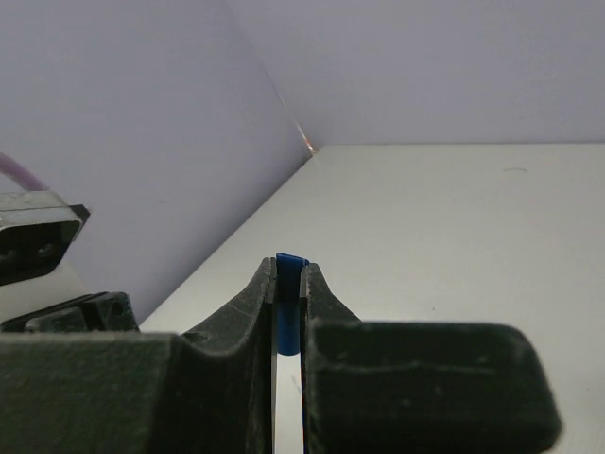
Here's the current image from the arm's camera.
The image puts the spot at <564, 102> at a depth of 20.5 inches.
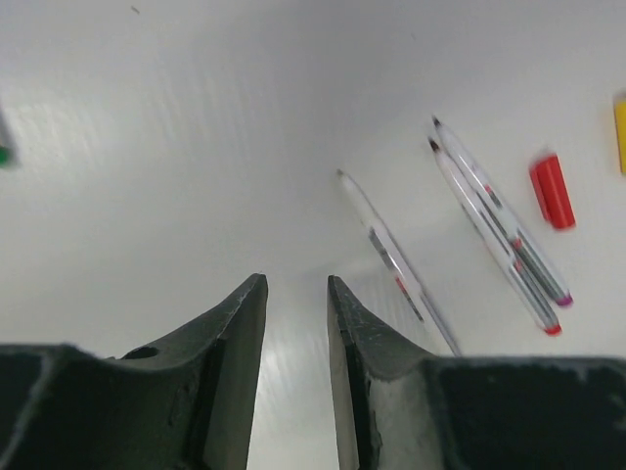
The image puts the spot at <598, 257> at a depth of 8.9 inches.
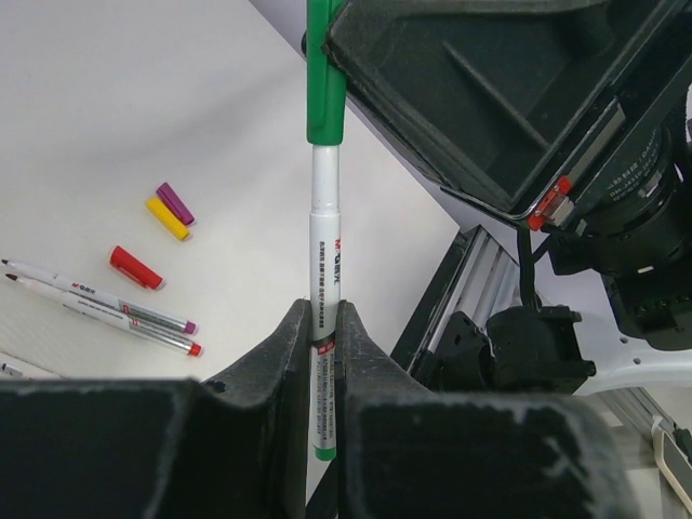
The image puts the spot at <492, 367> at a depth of 15.3 inches.
